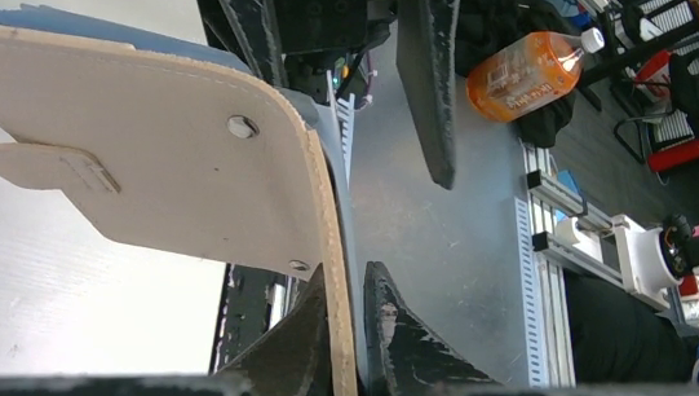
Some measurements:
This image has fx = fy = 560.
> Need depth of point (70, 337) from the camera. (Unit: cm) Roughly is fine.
40 cm.
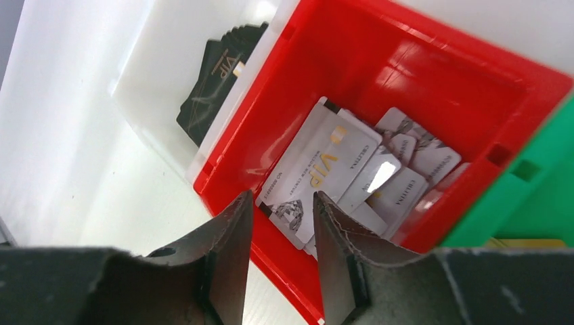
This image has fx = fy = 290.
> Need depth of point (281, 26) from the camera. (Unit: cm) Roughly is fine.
16 cm.
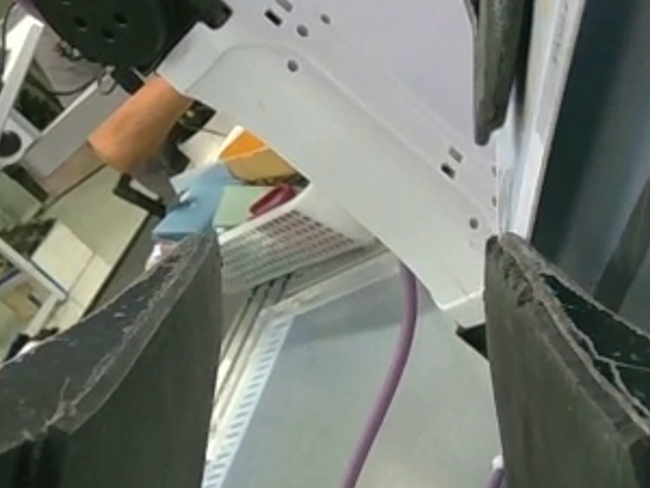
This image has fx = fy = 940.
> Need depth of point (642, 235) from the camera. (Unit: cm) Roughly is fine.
13 cm.
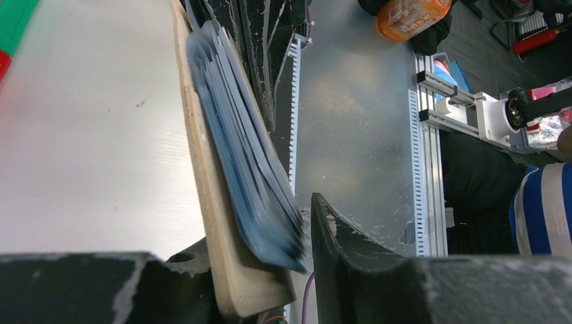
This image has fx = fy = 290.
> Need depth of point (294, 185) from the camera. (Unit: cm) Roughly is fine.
53 cm.
